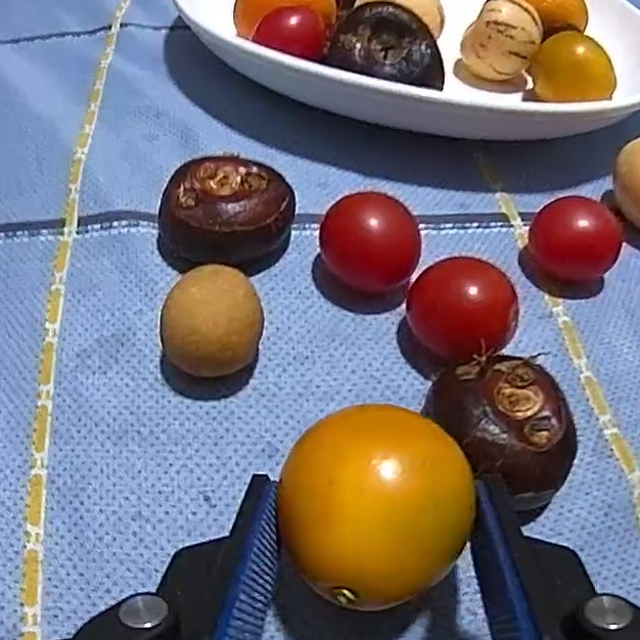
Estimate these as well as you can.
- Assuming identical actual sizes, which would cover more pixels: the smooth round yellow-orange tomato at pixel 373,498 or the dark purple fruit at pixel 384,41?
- The smooth round yellow-orange tomato
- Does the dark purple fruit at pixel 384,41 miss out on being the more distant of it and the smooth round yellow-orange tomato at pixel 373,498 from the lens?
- No
